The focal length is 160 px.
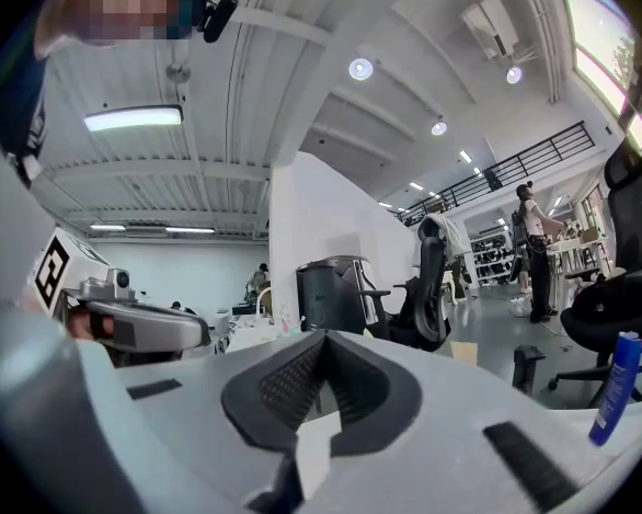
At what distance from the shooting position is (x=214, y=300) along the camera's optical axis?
401.9cm

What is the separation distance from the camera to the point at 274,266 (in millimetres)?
1687

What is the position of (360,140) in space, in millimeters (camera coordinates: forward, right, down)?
(5285, 1481, -4342)

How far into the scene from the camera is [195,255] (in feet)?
13.057

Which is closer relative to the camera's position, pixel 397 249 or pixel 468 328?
pixel 468 328

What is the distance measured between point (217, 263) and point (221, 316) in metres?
1.446

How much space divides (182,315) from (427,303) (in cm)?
116.3

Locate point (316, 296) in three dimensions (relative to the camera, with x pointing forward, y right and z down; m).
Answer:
(1.485, -0.045, 0.359)

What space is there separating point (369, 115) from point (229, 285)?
685.1 cm

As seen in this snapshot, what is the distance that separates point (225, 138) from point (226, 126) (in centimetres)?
19.7

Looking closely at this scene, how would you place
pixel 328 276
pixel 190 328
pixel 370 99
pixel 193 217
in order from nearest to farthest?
pixel 190 328 < pixel 328 276 < pixel 193 217 < pixel 370 99

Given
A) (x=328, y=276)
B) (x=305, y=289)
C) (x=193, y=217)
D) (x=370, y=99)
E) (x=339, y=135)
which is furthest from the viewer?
(x=339, y=135)

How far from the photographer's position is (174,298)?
353.0cm

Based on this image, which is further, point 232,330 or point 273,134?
point 273,134

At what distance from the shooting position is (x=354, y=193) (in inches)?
141.56

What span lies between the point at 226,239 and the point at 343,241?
3469mm

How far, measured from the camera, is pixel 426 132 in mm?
4534

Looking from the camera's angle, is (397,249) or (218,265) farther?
(218,265)

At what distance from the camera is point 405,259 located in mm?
3809

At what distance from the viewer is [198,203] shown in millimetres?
2966

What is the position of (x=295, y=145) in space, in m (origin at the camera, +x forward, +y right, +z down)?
(1.643, -0.300, -1.264)

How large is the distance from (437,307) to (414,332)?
223 millimetres

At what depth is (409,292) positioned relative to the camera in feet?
3.481
